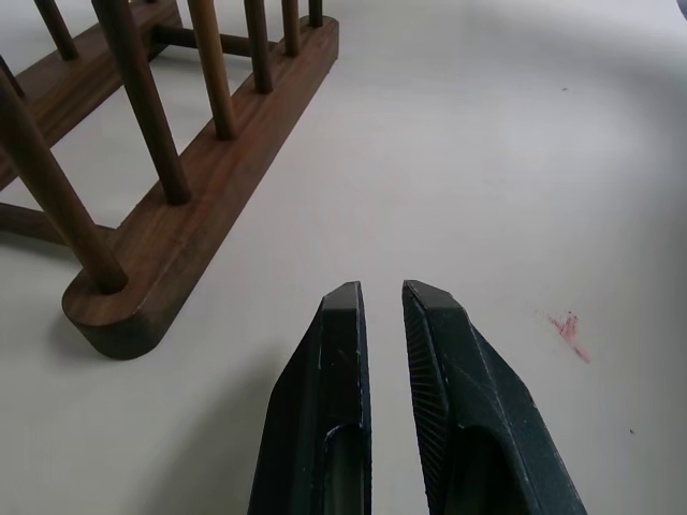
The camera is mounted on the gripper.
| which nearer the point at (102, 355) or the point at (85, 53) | the point at (102, 355) |
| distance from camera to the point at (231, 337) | 13.1 centimeters |
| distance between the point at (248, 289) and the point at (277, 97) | 9.2 centimeters |
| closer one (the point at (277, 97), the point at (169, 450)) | the point at (169, 450) |
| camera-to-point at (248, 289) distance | 14.3 centimeters |
